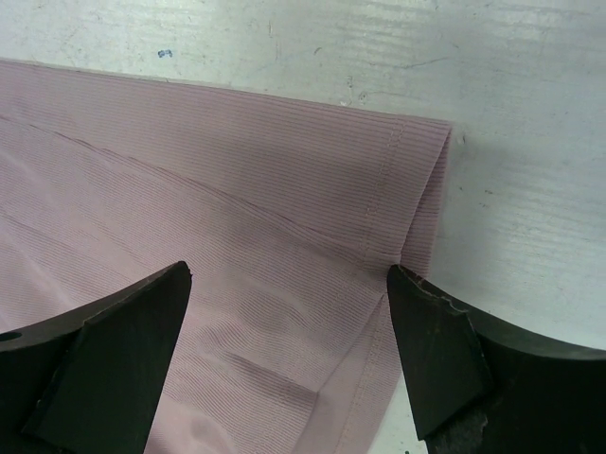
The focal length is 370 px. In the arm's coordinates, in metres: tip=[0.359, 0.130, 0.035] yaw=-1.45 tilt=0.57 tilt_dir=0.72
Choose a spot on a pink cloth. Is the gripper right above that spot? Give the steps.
Pink cloth: pixel (289, 202)
Going straight down, the gripper lands at: (305, 251)
Offset right in the picture ≈ -0.007 m
Offset up in the picture ≈ 0.022 m
Picture right, in the arm's axes = (cos(yaw), sin(yaw)) = (cos(-1.45), sin(-1.45)) = (0.121, -0.993)
Picture up, in the arm's axes = (-sin(yaw), cos(yaw)) = (0.993, 0.121)
Move = offset right * picture right + offset up * picture up = -0.007 * (0.121, -0.993) + 0.022 * (0.993, 0.121) = (0.021, 0.010) m
New position = tip + move = (0.359, 0.130) + (0.021, 0.010) = (0.380, 0.140) m
Length of the move = sqrt(0.021^2 + 0.010^2) = 0.023 m
Lined up (within 0.02 m)? 0.023 >= 0.02, so no
